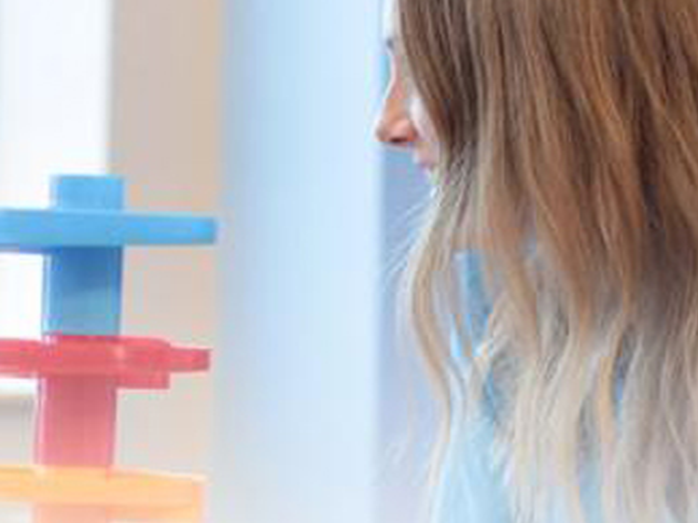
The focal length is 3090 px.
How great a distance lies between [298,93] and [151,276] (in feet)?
0.76

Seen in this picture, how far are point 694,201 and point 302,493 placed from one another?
1597mm

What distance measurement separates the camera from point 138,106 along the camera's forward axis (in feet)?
9.71

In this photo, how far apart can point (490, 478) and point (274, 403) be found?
1.40 metres

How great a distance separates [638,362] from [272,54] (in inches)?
62.5

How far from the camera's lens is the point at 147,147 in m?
2.97

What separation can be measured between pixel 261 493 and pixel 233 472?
52mm

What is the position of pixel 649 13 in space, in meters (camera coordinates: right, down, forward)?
(0.13, -0.11, 1.35)

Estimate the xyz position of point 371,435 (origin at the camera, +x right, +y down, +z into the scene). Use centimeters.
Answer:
(2, 16, 278)

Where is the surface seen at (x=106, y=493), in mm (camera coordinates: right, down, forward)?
(-91, 87, 1155)

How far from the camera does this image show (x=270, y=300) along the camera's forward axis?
2956mm

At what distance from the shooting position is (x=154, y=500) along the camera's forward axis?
3.81 feet

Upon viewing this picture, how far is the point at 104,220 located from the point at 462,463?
460mm

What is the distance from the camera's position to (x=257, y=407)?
9.80ft

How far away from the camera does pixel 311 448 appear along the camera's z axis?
2.89m

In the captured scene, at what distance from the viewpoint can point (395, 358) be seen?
9.12 ft

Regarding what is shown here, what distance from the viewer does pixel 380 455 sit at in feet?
9.11

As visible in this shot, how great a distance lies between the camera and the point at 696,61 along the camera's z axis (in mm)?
1361
